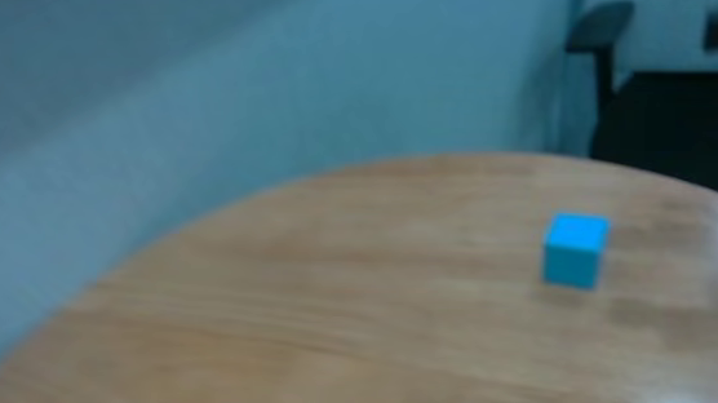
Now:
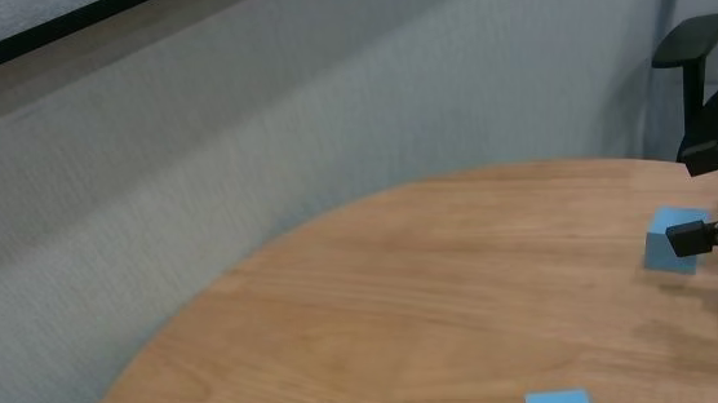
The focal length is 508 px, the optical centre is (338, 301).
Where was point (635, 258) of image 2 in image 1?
[534, 271]
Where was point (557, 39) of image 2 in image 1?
[469, 20]
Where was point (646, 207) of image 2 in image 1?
[547, 210]
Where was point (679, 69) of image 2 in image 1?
[591, 55]
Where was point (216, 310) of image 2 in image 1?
[69, 333]
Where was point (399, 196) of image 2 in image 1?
[289, 194]
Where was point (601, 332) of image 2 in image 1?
[493, 362]
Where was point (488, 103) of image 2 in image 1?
[397, 88]
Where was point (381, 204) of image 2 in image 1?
[268, 203]
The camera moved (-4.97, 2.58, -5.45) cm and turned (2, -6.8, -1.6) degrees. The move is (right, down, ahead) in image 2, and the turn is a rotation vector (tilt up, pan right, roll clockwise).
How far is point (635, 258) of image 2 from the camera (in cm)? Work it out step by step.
Match in image 1: (534, 271)
Lens distortion: small
Without the rotation = (534, 271) rotated by (-2, 6.8, 1.6) degrees = (607, 294)
Disparity in y = 294 - 258 = 36 px
Pixels from centre = 294 - 301 = -7 px
Depth = (focal length * move down - pixels from centre * move ahead) / disparity = (508 * 2.58 - (-7) * (-5.45)) / 36 = (1310.64 - 38.15) / 36 = 1272.49 / 36 = 35.3 cm
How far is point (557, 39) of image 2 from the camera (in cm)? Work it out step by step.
Match in image 1: (469, 20)
Lens distortion: small
Without the rotation = (469, 20) rotated by (-2, 6.8, 1.6) degrees = (540, 37)
Disparity in x = 540 - 557 = -17 px
Pixels from centre = 540 - 338 = 202 px
Depth = (focal length * move right - pixels from centre * move ahead) / disparity = (508 * (-4.97) - 202 * (-5.45)) / (-17) = (-2524.76 - (-1100.9)) / (-17) = -1423.86 / (-17) = 83.8 cm
